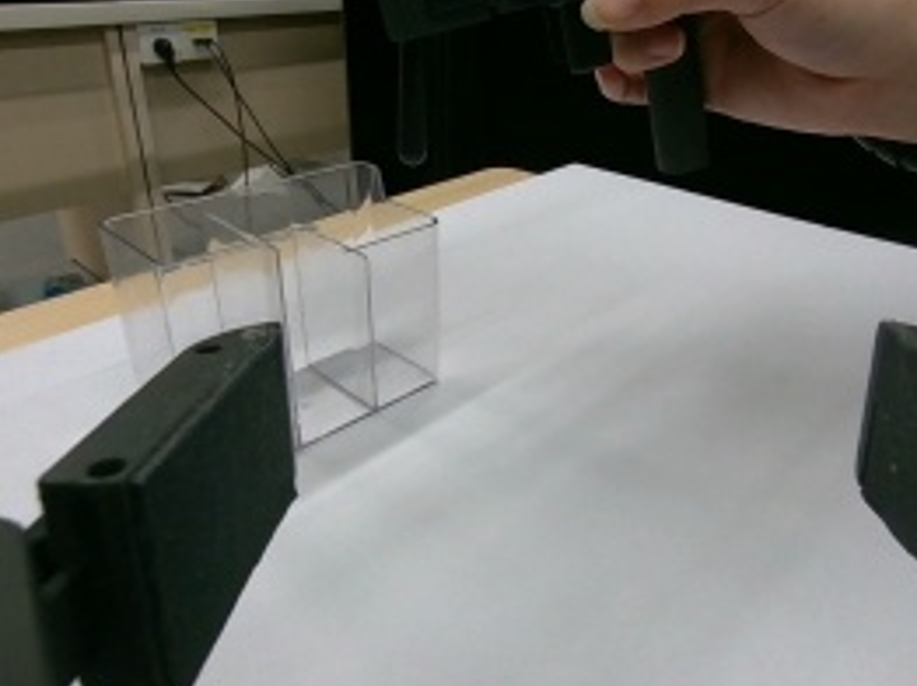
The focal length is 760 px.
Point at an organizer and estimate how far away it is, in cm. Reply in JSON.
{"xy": [299, 250], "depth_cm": 29.3}
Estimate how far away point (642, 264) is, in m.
0.54
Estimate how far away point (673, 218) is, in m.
0.62
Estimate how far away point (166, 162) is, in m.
1.72
